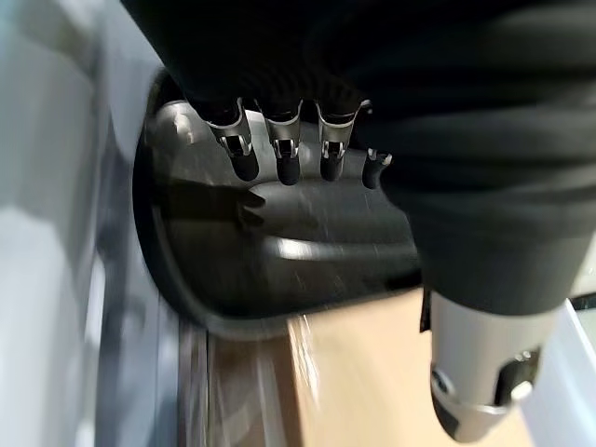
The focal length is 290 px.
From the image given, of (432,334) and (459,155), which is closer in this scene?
(459,155)

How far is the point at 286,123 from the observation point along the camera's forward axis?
14.3cm

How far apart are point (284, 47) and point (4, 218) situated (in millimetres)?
115

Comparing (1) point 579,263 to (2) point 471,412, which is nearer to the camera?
(1) point 579,263

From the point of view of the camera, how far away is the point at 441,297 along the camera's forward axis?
0.071 metres

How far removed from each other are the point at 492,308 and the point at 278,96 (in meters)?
0.074

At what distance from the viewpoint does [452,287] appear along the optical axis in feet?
0.221

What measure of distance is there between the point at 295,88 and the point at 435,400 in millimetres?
100

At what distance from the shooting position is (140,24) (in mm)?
65

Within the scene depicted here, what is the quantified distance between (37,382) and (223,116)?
5.05 inches

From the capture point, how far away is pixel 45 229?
0.390 feet

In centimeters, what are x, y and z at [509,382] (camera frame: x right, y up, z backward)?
(5.1, -3.5, -7.3)

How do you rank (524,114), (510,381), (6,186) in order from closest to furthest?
1. (524,114)
2. (510,381)
3. (6,186)

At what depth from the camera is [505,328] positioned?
65 mm

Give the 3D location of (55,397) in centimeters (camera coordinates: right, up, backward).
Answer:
(-10.4, -6.5, -12.1)

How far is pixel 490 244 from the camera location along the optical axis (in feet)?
0.185

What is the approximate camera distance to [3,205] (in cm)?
10.3

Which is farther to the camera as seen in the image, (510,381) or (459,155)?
(510,381)

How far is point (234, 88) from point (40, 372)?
0.429 ft

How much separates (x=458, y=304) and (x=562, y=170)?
0.112 feet

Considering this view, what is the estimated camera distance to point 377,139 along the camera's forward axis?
6.3 centimetres

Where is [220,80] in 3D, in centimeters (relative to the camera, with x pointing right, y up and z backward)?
(-2.2, 4.1, -7.6)

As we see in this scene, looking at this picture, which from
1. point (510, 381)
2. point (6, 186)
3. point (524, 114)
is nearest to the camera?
point (524, 114)
